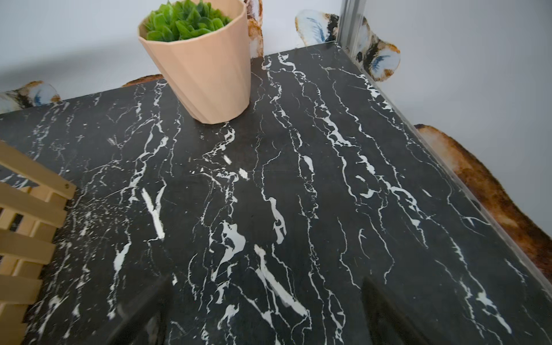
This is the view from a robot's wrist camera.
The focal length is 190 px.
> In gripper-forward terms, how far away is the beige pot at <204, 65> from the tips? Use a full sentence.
To be level with the beige pot at <204, 65>, the gripper must still advance 19.0 centimeters.
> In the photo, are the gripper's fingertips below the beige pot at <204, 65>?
Yes.
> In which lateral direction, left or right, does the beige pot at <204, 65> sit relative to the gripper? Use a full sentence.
To grasp the beige pot at <204, 65>, the jaws have to slide left.
